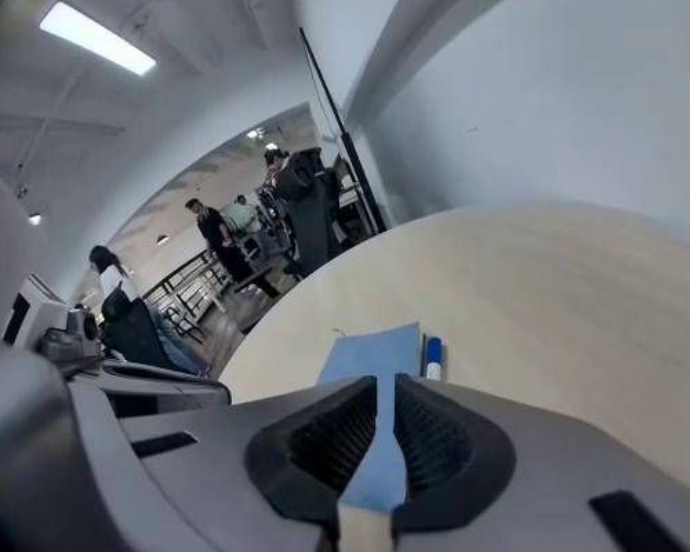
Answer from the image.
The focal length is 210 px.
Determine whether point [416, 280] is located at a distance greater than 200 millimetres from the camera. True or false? True
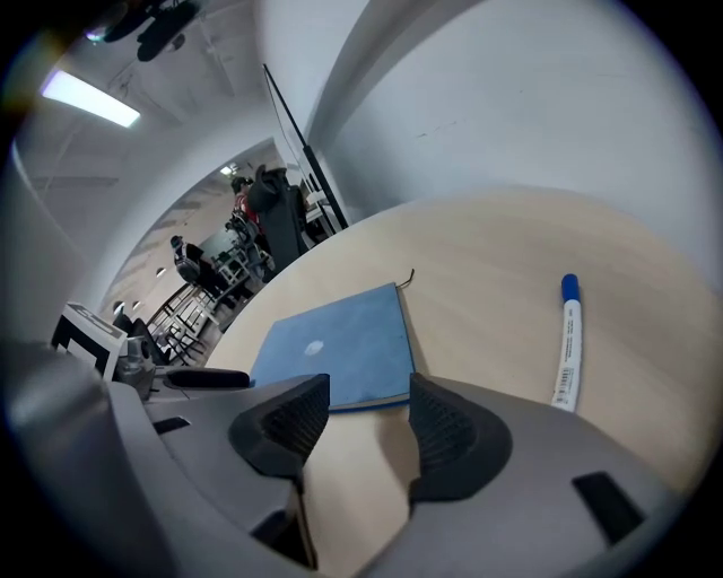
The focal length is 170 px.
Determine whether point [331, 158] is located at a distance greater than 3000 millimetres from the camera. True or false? False
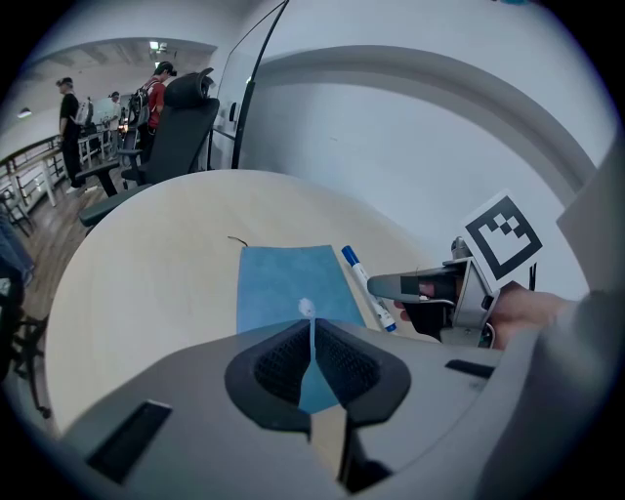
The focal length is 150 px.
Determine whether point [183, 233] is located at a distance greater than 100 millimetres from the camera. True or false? True
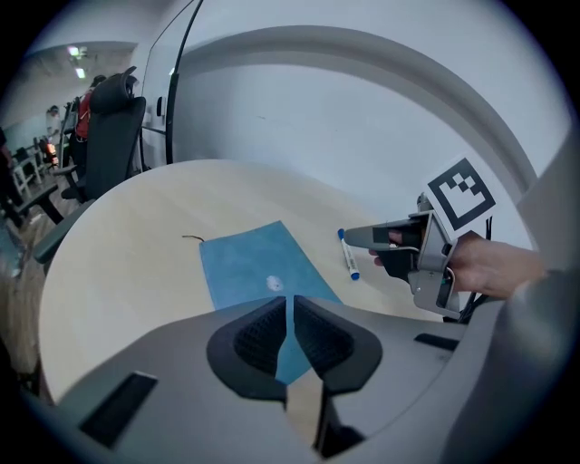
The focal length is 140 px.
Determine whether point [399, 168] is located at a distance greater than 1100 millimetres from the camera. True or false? False
